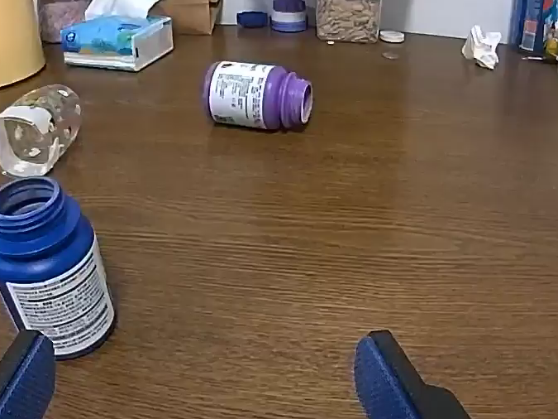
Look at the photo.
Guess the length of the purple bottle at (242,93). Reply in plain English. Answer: Measured along its longest side, the purple bottle at (242,93) is about 10.4 centimeters.
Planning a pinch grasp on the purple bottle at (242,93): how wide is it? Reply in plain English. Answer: The purple bottle at (242,93) is approximately 6.1 centimeters in width.
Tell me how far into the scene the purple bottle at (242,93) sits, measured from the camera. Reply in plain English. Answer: From where the picture was taken, the purple bottle at (242,93) is about 47.0 centimeters away.
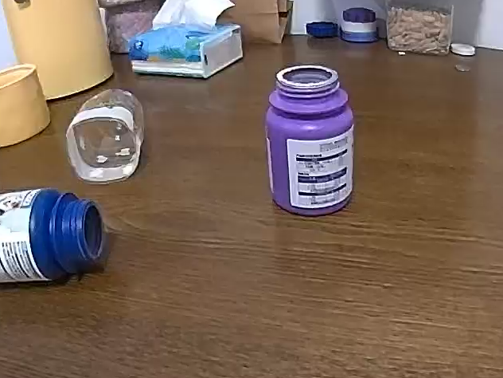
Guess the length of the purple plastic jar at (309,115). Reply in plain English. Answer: Measured along its longest side, the purple plastic jar at (309,115) is about 10.9 centimeters.
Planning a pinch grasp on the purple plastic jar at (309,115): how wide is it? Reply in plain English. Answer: The purple plastic jar at (309,115) is approximately 5.9 centimeters in width.
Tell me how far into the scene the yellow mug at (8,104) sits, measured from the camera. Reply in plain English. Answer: From where the picture was taken, the yellow mug at (8,104) is about 51.4 centimeters away.
